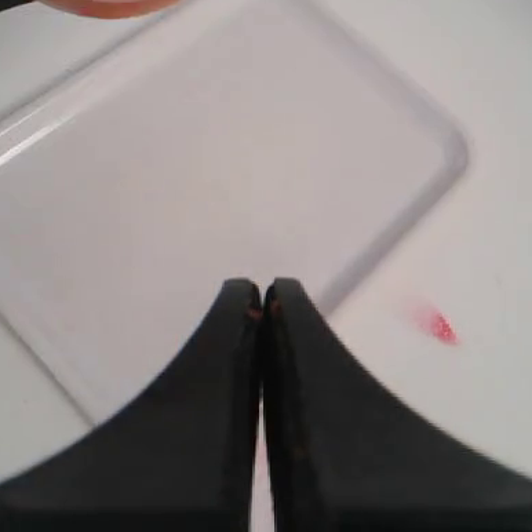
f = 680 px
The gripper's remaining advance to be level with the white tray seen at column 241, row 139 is 11 in.
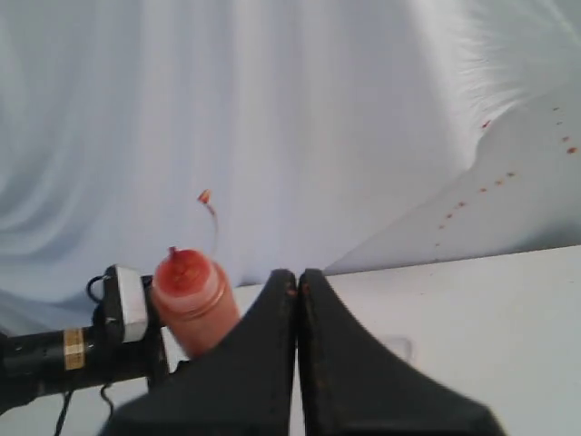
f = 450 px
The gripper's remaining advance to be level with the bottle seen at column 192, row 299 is 10 in.
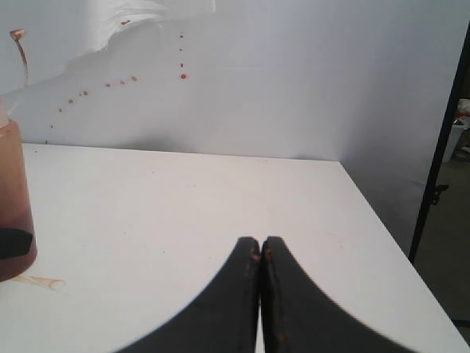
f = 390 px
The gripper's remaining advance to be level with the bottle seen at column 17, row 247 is 8 in.
